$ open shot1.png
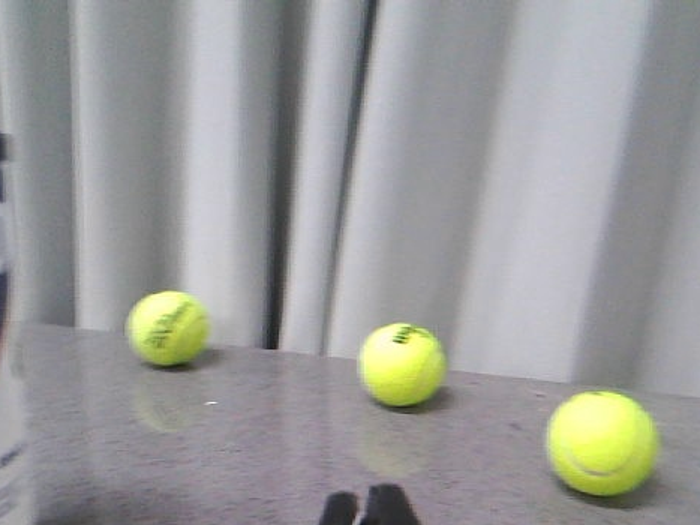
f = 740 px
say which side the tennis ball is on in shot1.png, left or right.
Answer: right
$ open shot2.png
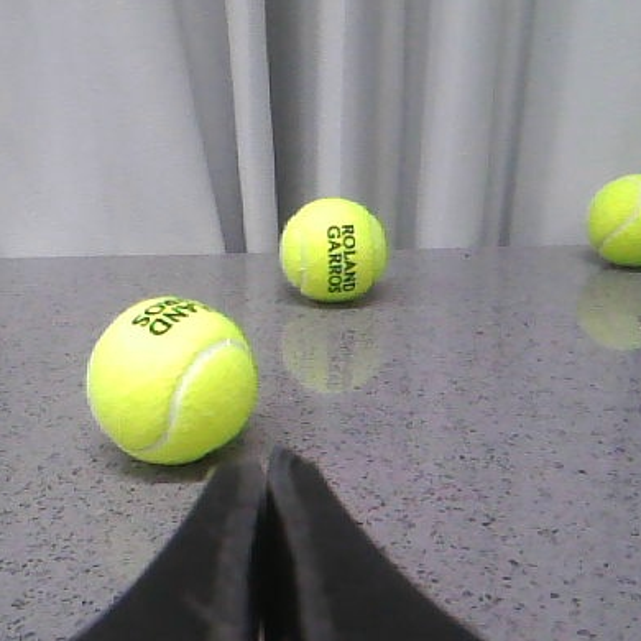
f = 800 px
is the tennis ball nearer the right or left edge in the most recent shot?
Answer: left
